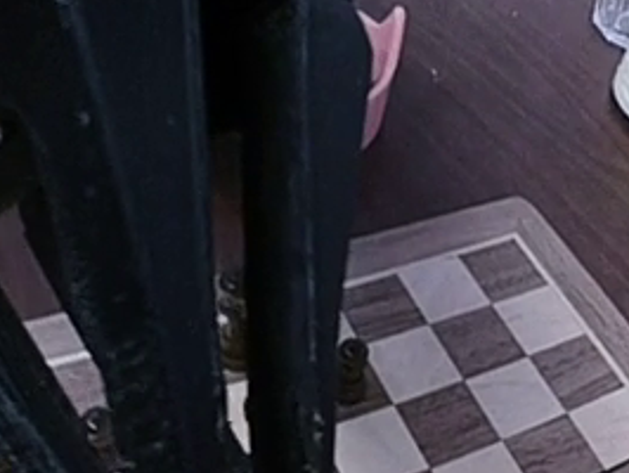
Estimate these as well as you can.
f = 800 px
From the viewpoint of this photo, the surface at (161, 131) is 8.0 cm away.
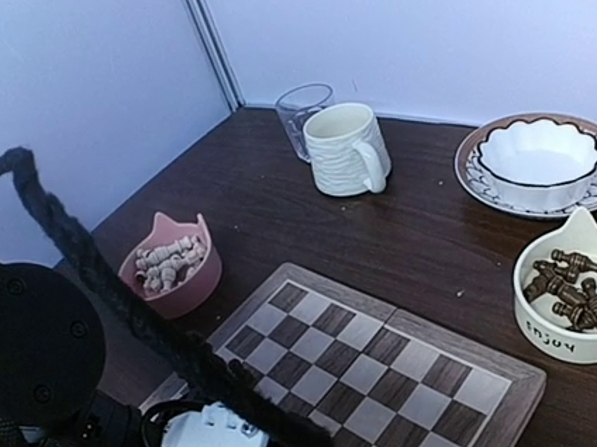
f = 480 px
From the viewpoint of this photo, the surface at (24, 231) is 69.4 cm away.
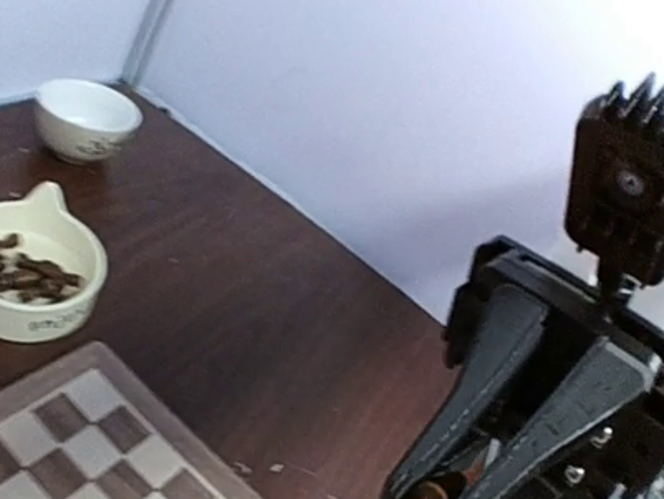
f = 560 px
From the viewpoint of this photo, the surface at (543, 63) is 62.8 cm away.
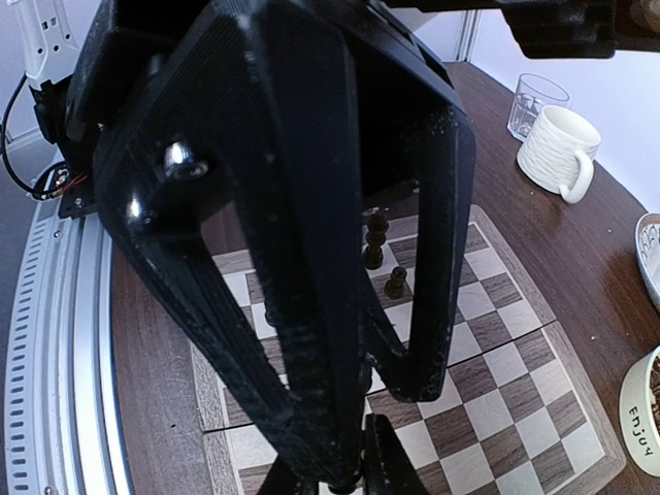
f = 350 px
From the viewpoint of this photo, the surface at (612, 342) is 26.2 cm away.
